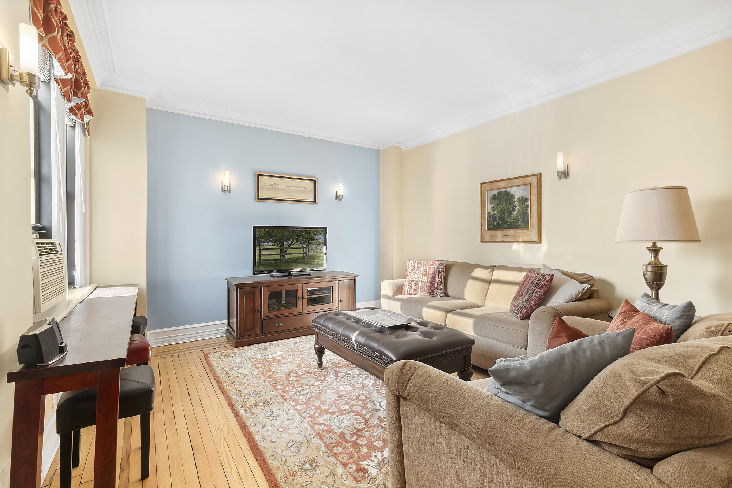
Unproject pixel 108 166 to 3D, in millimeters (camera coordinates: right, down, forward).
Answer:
(-2339, -709, 3318)

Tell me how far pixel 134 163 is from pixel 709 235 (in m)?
4.75

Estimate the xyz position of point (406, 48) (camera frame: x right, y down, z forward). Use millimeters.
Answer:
(322, -1555, 2902)

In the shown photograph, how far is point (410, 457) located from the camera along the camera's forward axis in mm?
1355

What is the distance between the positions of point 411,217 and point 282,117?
2224mm

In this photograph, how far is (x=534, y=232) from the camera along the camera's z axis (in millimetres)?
3738

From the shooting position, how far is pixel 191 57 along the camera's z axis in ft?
10.0

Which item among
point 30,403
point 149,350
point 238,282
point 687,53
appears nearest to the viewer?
point 30,403

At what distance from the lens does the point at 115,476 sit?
1300 mm

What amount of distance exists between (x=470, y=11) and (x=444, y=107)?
68.4 inches

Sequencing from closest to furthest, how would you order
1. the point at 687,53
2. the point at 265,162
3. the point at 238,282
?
the point at 687,53
the point at 238,282
the point at 265,162

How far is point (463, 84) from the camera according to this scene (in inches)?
140

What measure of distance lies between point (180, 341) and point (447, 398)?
12.2ft

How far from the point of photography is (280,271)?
4.36 meters

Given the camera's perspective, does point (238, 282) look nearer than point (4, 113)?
No

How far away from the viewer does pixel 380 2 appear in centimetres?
235

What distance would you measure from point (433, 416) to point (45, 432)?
2.01m

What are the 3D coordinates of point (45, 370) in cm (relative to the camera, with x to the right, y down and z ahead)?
(-103, 41, 117)

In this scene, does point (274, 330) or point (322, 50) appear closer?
point (322, 50)

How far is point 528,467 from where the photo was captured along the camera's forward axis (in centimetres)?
91

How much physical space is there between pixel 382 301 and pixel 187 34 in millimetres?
3273

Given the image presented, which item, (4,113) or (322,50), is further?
(322,50)

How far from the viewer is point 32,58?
1.33 metres
